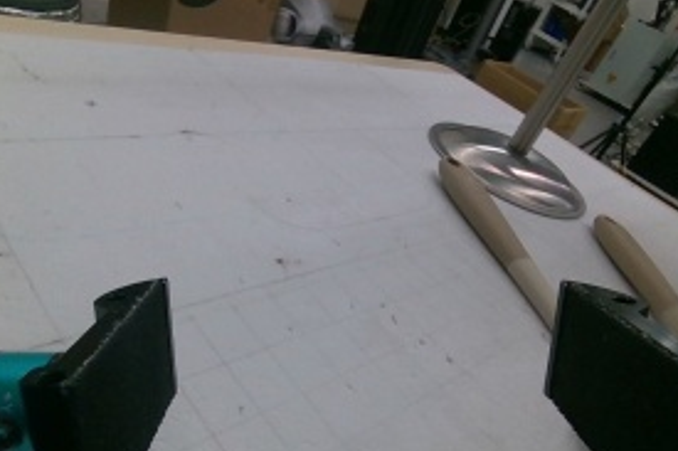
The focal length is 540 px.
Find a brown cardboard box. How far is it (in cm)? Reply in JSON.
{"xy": [235, 25], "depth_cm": 185.0}
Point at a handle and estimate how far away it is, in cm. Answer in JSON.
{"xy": [464, 188], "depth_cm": 36.0}
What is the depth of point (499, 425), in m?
0.220
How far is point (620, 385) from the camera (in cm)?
8.2
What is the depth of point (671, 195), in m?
2.776
